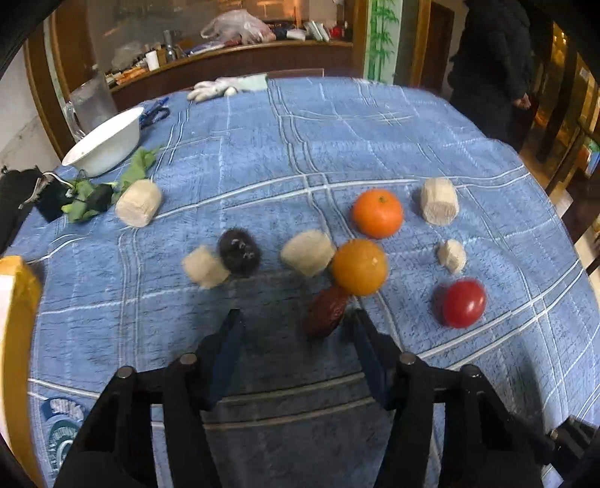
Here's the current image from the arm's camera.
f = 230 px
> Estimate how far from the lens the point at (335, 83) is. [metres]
0.356 metres or so.
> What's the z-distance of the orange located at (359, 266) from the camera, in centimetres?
11.8 centimetres, roughly.
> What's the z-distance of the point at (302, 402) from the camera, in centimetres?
Roughly 9.9 centimetres.
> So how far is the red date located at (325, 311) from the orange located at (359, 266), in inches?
Around 1.2 inches, point to point.
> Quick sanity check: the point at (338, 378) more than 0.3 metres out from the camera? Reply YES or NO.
NO
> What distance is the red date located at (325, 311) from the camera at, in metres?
I'd say 0.113 metres.
